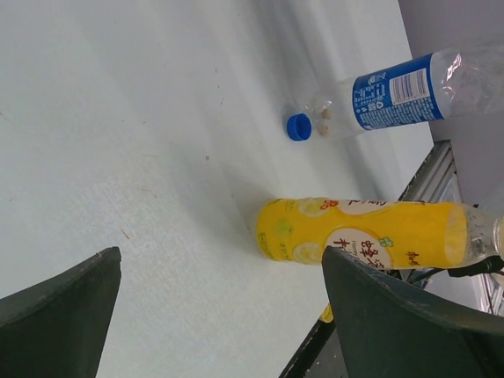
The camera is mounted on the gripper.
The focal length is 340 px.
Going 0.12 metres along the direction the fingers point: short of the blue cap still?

Yes

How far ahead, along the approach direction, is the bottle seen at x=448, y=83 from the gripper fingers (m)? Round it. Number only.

0.19

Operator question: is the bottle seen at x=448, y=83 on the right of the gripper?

Yes

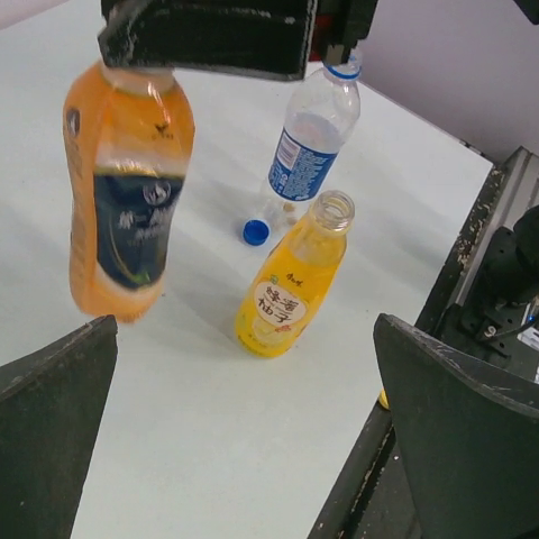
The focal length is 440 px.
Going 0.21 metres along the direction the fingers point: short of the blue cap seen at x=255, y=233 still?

Yes

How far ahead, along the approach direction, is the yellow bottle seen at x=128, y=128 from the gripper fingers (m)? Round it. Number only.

0.11

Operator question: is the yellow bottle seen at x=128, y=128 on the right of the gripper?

No

